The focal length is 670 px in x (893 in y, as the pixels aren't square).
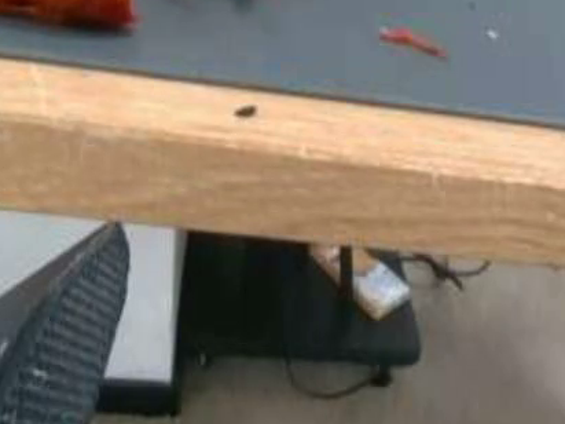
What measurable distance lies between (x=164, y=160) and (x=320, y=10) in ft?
0.298

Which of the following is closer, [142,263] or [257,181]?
[257,181]

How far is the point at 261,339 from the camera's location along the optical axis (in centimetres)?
116.4

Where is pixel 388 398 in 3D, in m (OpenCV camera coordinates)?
(0.191, 0.247, 1.193)

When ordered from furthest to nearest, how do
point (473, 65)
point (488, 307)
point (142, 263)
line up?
point (488, 307), point (142, 263), point (473, 65)

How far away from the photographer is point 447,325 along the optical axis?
1.338 meters

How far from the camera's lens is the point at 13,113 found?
0.170 m

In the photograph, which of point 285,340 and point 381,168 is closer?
point 381,168

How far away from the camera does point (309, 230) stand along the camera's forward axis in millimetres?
181

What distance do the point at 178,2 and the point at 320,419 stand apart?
980mm

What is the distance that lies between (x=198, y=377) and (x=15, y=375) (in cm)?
112.2

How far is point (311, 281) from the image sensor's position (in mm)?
1267

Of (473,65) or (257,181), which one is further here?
(473,65)

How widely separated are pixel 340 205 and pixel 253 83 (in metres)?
0.038

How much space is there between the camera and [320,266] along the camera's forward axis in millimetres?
1299

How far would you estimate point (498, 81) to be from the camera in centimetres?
21.7

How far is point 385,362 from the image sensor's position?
1.188 meters

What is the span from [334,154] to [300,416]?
1.011 metres

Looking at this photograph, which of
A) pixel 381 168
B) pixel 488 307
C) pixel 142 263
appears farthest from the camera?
pixel 488 307

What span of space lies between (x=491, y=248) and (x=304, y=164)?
0.056 m

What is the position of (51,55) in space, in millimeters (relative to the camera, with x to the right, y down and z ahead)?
(-62, -32, 187)

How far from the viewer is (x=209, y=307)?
1.194 m

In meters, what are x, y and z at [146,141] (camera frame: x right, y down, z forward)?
(-0.033, -0.013, 0.171)
